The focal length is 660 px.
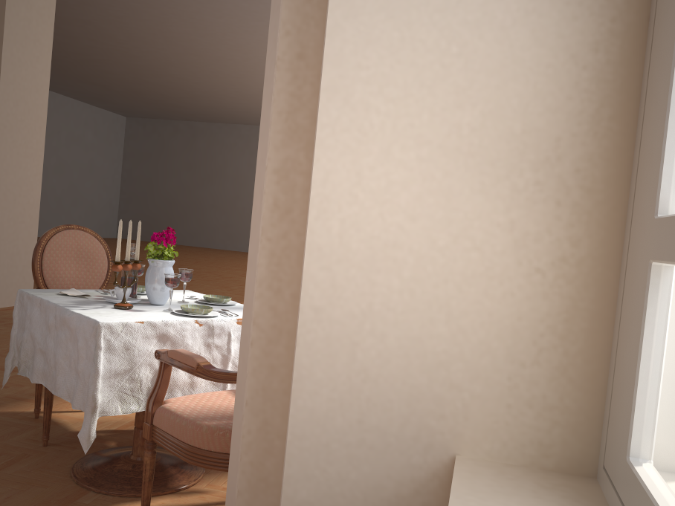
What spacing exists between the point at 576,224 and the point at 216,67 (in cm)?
1326

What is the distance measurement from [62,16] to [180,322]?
10.1 m

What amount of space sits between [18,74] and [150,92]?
11.1 meters

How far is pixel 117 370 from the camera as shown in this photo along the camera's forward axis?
6.93ft

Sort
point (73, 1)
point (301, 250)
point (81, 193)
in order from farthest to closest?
point (81, 193), point (73, 1), point (301, 250)

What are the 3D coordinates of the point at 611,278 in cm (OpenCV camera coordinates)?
(29, 3, 70)

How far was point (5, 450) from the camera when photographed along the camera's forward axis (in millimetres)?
2708

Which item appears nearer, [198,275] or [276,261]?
[276,261]

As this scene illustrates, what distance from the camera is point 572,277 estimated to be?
71 cm

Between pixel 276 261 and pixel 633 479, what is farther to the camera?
pixel 276 261

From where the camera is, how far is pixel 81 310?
225cm

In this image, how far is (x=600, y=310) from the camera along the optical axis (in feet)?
2.31

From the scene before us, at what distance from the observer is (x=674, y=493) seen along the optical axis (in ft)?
1.56

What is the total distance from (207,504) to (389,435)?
73.0 inches

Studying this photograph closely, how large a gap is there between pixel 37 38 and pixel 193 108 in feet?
41.5

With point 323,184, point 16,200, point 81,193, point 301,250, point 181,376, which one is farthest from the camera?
point 81,193

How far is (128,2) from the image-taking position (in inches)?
377

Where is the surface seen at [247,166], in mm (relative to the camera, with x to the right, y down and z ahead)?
(-2825, -2720, 20806)

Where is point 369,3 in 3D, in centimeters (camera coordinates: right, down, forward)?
(4, -29, 76)

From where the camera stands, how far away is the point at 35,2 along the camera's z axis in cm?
617

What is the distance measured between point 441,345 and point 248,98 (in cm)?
1614

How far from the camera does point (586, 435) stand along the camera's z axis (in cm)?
71

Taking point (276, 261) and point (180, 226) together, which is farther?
point (180, 226)
